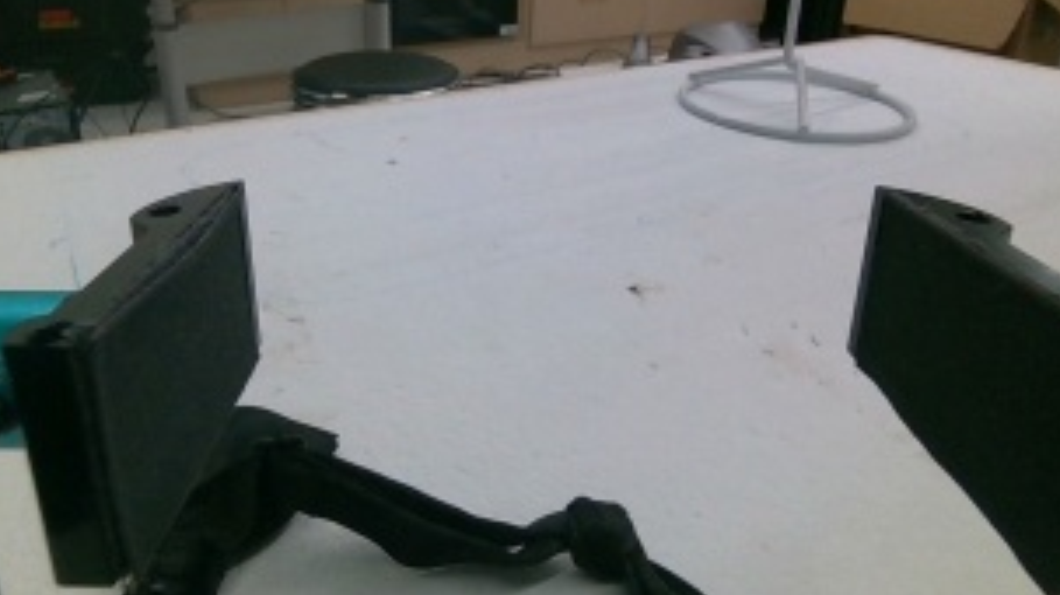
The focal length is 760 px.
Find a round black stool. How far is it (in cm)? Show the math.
Pixel: (369, 75)
Opposite edges: (296, 83), (449, 65)
Apparent size = √((449 − 296)² + (83 − 65)²) = 154 px
Physical size ≈ 28.6 cm
Depth = focal length × physical size / apparent size = 760 × 28.6 / 154 = 141.1 cm
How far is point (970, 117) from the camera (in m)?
0.461
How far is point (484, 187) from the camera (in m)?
0.348
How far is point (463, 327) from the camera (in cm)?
24.2
